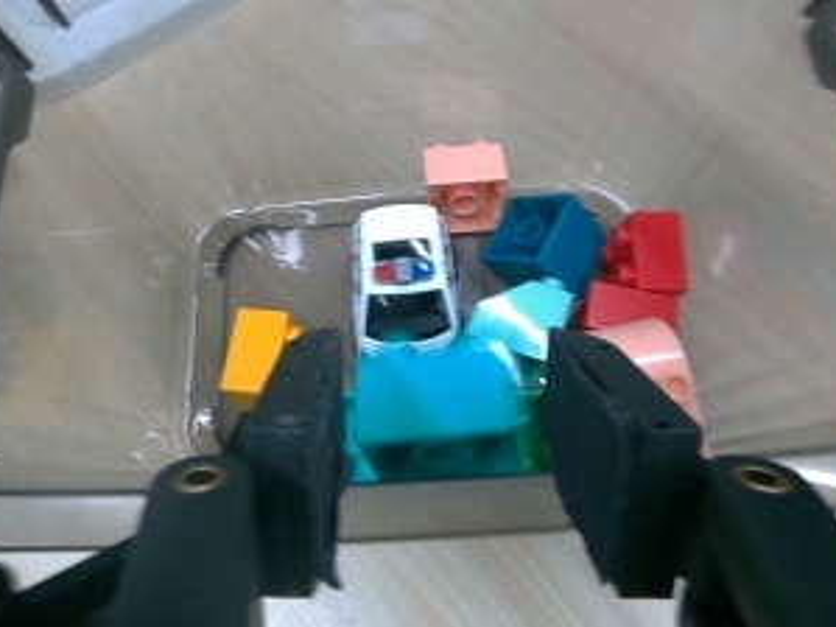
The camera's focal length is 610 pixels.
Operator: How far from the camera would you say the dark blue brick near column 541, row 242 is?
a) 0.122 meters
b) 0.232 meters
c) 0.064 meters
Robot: b
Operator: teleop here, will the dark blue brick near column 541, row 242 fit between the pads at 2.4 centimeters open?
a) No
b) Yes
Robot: a
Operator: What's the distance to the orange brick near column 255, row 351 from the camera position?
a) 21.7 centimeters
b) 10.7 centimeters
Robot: a
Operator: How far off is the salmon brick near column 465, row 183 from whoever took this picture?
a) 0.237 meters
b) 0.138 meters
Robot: a
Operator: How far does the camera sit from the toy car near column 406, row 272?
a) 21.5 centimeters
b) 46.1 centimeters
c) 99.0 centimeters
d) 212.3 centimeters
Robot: a
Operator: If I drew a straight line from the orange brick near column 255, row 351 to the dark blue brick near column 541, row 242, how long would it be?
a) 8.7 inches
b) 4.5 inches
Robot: b
